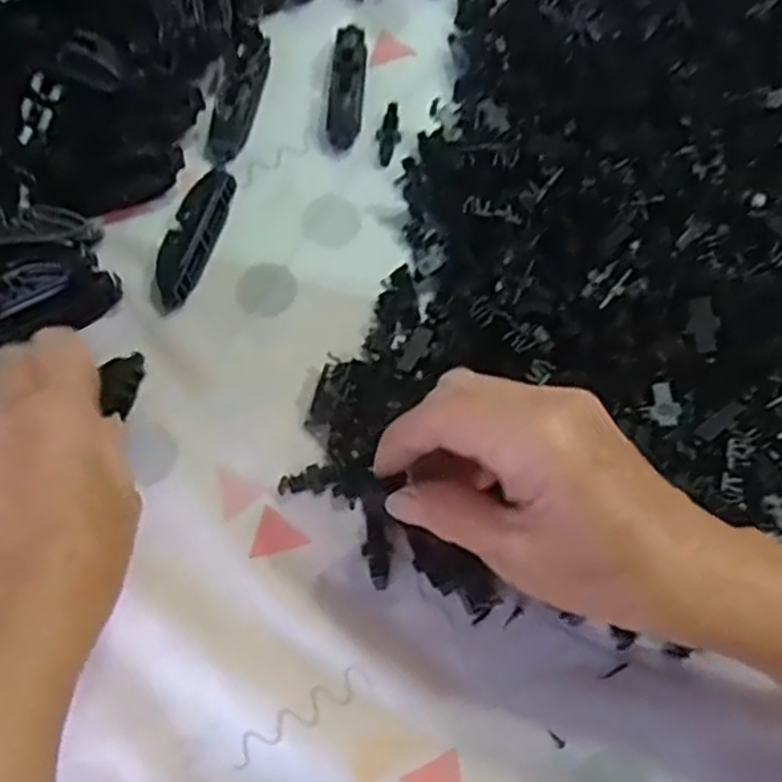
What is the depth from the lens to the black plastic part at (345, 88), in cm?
43.6
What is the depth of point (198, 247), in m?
0.405
